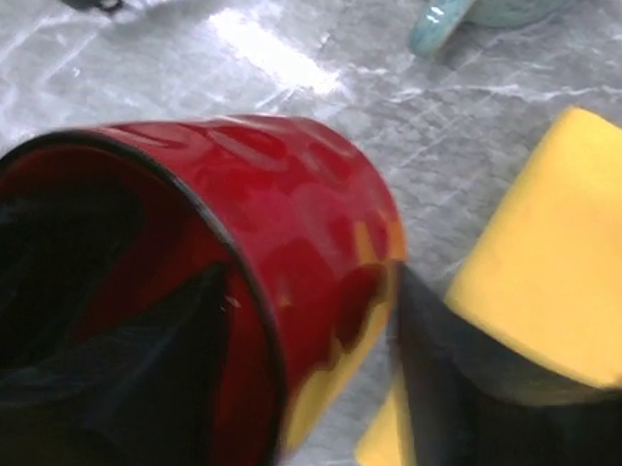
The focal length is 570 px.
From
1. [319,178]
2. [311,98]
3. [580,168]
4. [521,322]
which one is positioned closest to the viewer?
[319,178]

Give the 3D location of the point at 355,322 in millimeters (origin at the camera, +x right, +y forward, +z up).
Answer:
(10, 127, -20)

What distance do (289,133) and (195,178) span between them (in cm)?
5.1

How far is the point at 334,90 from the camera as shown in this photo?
35.9cm

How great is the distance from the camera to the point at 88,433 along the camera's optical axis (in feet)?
0.215

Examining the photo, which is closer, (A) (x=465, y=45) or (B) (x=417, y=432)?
(B) (x=417, y=432)

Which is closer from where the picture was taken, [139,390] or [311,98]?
[139,390]

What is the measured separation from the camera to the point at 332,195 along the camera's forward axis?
0.442 ft

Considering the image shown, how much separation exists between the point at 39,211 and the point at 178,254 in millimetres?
53

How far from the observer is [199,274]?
132mm

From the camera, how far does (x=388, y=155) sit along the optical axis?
361 mm

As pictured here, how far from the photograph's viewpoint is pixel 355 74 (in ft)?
1.172

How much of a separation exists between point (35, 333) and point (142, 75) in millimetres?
262

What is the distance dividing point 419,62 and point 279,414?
300 millimetres

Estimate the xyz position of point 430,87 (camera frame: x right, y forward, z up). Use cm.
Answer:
(7.6, 35.5, 9.3)

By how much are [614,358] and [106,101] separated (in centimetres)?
35.7

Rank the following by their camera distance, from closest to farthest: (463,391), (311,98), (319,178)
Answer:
(463,391) < (319,178) < (311,98)

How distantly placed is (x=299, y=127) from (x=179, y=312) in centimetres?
7.1

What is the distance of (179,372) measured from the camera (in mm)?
102

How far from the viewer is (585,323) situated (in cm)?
33.8

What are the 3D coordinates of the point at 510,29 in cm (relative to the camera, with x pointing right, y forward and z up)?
(12.6, 34.9, 12.9)

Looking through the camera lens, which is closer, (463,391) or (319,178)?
(463,391)

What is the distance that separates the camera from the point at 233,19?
0.359 metres
